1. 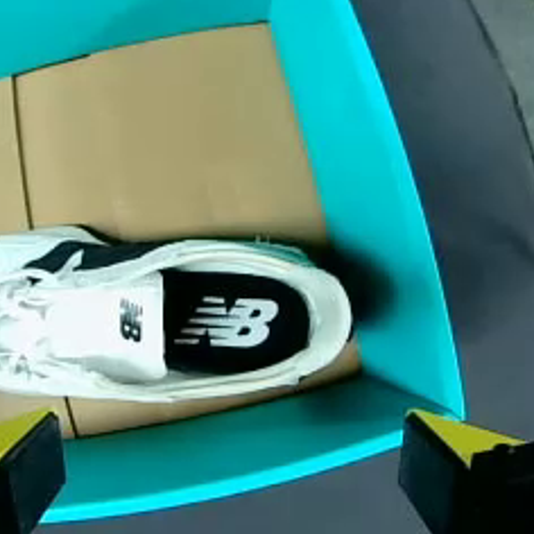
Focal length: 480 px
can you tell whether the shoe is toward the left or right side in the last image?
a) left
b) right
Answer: a
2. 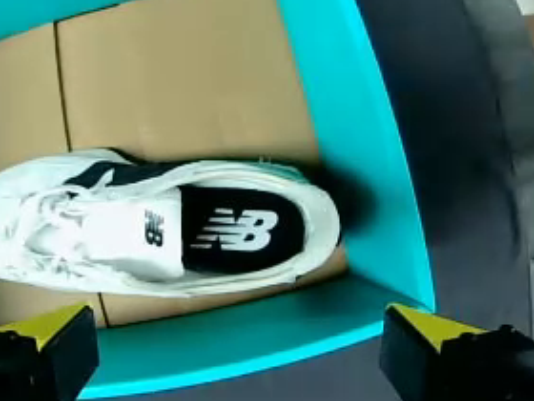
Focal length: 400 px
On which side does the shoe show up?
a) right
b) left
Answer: b
